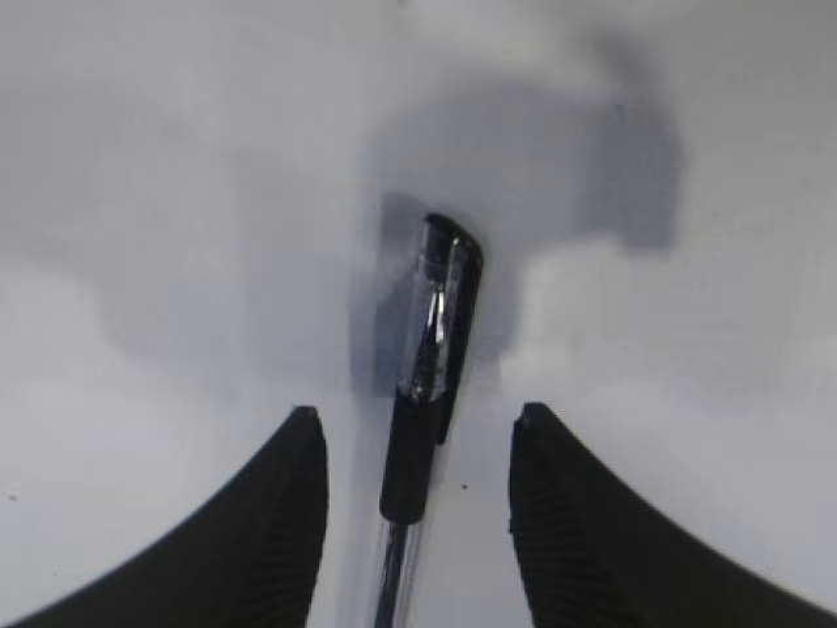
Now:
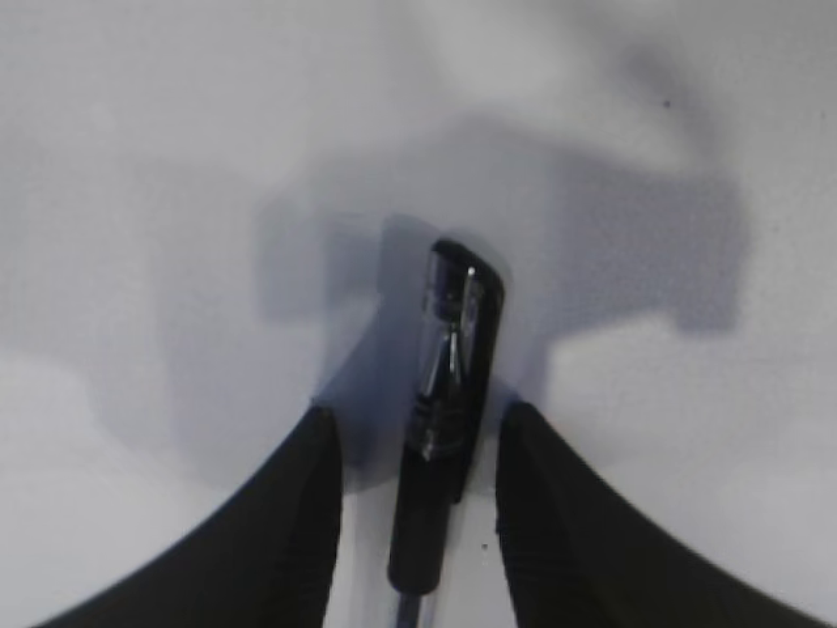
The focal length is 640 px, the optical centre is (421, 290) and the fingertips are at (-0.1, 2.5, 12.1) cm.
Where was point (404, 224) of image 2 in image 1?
[401, 200]
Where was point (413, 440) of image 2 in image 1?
[405, 385]
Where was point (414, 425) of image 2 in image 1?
[406, 372]
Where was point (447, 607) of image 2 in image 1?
[432, 541]
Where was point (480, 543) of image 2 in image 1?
[461, 484]
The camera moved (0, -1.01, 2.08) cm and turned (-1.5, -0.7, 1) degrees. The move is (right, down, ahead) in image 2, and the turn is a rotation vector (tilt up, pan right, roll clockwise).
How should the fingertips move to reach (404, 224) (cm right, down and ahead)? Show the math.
In image 1: (401, 200)
Lens distortion: small
Corrected for the turn = (401, 200) rotated by (1.5, 0.7, -1) degrees = (407, 183)
Shift in y = 183 - 224 = -41 px
Pixels from centre = 183 - 290 = -107 px
Depth = (focal length · move down - pixels from centre · move ahead) / shift = (640 · (-1.01) - (-107) · 2.08) / (-41) = (-646.4 - (-222.56)) / (-41) = -423.84 / (-41) = 10.3 cm
Right of the camera = (x - centre x) · depth / focal length = (404 - 421) · 10.3 / 640 = -0.3 cm
Down from the camera = (y - centre y) · depth / focal length = (224 - 290) · 10.3 / 640 = -1.1 cm
Offset = (right, down, depth) - fingertips = (-0.3, -1.1, 10.3) - (-0.1, 2.5, 12.1) = (-0.2, -3.6, -1.8) cm
Would the fingertips close on that exact spot? no
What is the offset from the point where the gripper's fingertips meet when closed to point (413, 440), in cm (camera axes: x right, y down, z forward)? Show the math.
In image 1: (405, 385)
Lens distortion: small
Corrected for the turn = (405, 385) rotated by (1.5, 0.7, -1) degrees = (414, 368)
Shift in y = 368 - 440 = -72 px
Pixels from centre = 368 - 290 = 78 px
Depth = (focal length · move down - pixels from centre · move ahead) / shift = (640 · (-1.01) - 78 · 2.08) / (-72) = (-646.4 - 162.24) / (-72) = -808.64 / (-72) = 11.2 cm
Right of the camera = (x - centre x) · depth / focal length = (413 - 421) · 11.2 / 640 = -0.1 cm
Down from the camera = (y - centre y) · depth / focal length = (440 - 290) · 11.2 / 640 = 2.6 cm
Offset = (right, down, depth) - fingertips = (-0.1, 2.6, 11.2) - (-0.1, 2.5, 12.1) = (0.0, 0.1, -0.9) cm
Would the fingertips close on that exact spot? yes
